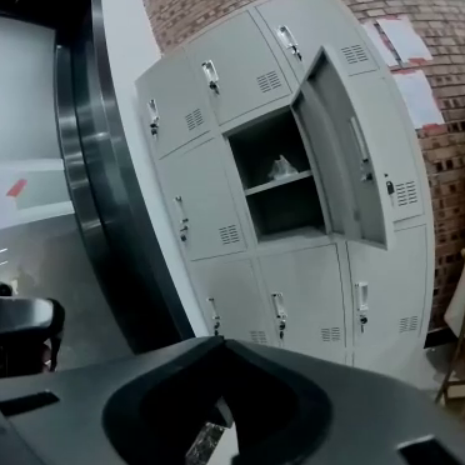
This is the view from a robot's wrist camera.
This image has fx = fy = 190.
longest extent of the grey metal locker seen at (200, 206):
43.4cm
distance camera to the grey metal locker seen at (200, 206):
72.0cm
